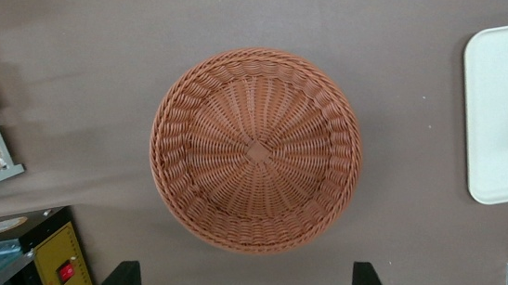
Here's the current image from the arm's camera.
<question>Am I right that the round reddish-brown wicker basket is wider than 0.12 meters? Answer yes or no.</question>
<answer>yes</answer>
